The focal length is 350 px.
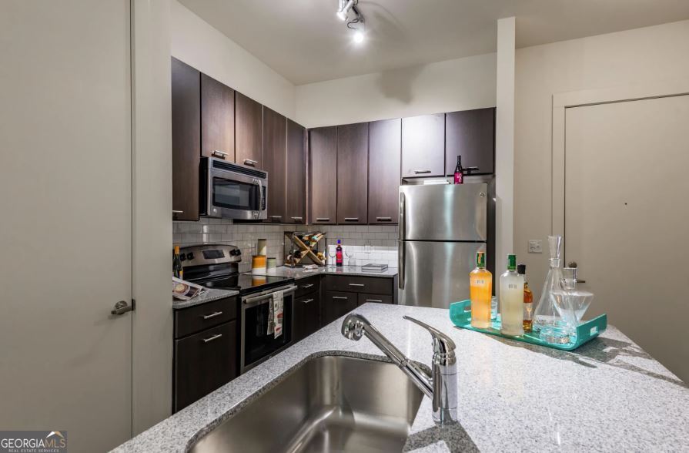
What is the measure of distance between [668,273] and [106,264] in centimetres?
373

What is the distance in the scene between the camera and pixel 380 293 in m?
3.06

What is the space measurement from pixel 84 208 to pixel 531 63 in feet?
11.2

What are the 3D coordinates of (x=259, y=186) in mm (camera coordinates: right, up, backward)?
(-699, 324, -2828)

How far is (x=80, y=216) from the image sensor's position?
4.61 ft

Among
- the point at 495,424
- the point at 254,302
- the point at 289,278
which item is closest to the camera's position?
the point at 495,424

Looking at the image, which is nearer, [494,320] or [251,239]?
[494,320]

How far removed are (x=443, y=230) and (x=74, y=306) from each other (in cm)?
238

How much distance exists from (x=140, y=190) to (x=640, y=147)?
11.6ft

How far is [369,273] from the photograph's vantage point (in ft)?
10.2

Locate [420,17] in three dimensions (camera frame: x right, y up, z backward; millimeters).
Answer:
(579, 1587, -2625)

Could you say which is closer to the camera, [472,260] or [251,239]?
[472,260]

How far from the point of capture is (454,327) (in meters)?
1.41

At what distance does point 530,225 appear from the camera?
300 cm

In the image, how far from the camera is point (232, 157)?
2635mm

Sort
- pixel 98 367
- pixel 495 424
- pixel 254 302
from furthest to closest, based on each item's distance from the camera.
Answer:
pixel 254 302
pixel 98 367
pixel 495 424

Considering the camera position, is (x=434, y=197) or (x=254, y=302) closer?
(x=254, y=302)

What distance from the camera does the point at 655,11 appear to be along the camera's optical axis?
99.4 inches

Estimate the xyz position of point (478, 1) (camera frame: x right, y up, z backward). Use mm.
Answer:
(938, 1576, -2420)

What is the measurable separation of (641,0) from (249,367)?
3666 millimetres

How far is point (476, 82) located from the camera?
3252 millimetres

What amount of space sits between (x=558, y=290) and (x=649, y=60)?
2.77 meters

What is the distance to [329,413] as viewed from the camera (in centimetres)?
111
